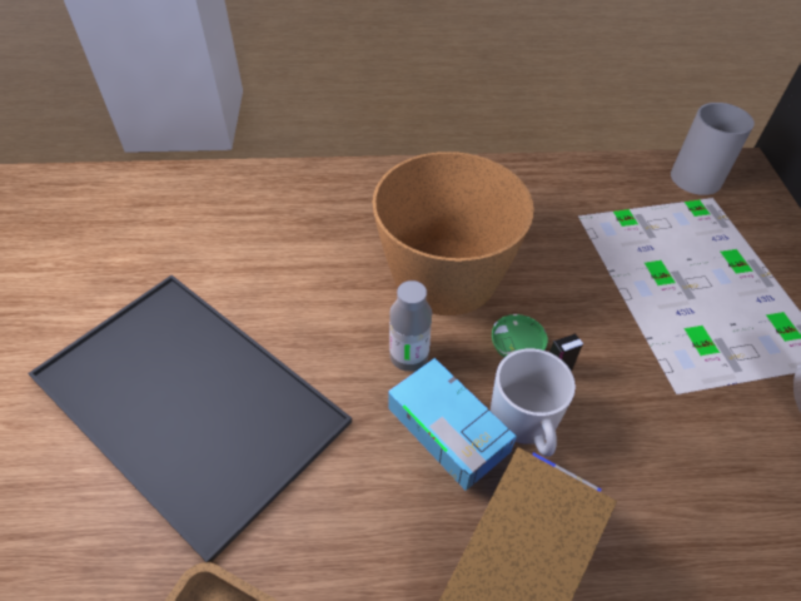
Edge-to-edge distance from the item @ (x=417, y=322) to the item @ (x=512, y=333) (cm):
8 cm
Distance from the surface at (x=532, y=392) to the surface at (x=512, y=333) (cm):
9 cm
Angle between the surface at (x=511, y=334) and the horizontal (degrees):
0°
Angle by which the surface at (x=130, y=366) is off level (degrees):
0°
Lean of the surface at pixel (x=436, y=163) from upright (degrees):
8°
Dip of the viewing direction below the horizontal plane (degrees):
51°
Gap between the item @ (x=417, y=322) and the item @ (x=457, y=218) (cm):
3 cm
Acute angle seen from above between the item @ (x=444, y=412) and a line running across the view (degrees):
50°
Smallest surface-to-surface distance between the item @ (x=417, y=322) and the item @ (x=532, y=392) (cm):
8 cm
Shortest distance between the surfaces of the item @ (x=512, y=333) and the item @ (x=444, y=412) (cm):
8 cm
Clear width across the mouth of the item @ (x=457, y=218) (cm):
18 cm
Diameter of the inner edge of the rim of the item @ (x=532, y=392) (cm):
7 cm
